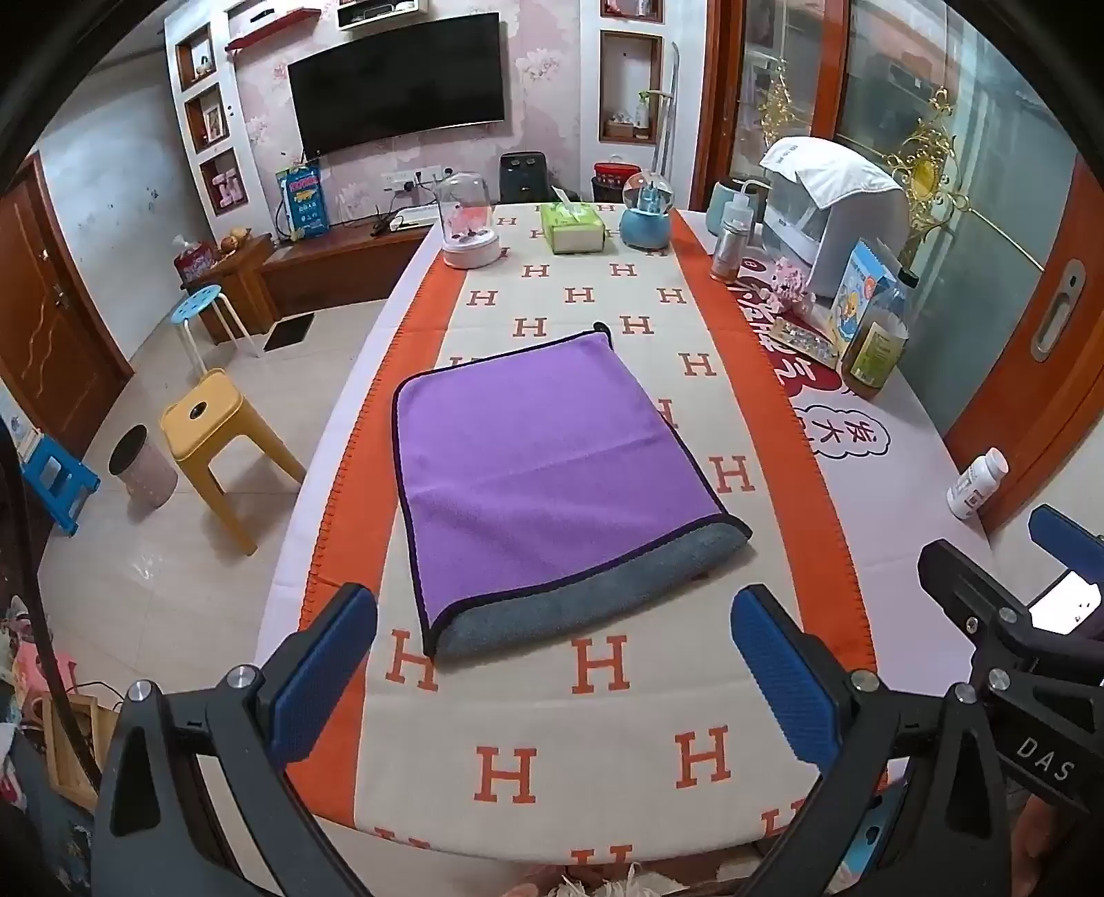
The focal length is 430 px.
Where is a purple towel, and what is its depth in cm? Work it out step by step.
Pixel: (542, 471)
Opposite edges: (405, 522), (672, 429)
Apparent span = √((672 - 405)² + (522 - 429)²) = 283 px
Physical span ≈ 28.9 cm
Depth = focal length × physical span / apparent span = 430 × 28.9 / 283 = 43.9 cm
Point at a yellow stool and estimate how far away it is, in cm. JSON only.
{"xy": [197, 428], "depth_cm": 90.4}
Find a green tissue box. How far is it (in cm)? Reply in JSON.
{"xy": [569, 232], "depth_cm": 67.4}
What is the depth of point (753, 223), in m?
0.732
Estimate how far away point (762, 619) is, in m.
0.089
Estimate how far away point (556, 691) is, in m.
0.296
